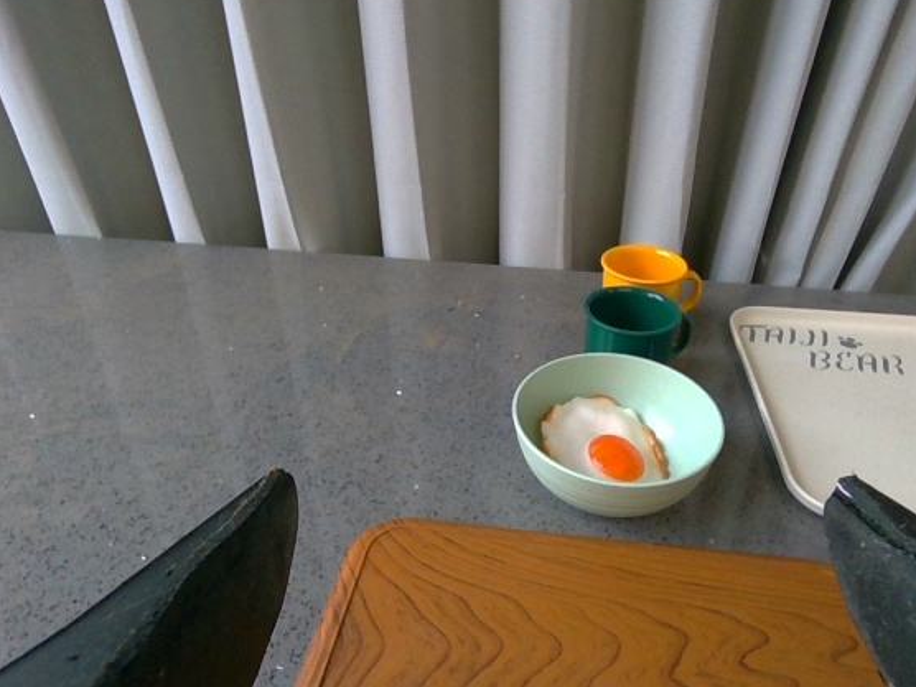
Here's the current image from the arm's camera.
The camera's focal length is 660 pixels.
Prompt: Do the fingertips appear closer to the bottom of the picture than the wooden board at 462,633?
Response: No.

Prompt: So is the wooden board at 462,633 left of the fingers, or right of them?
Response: Going by the photo, left.

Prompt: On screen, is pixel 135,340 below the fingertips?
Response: No.

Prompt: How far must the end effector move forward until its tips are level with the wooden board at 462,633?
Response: That'd be 5 inches.

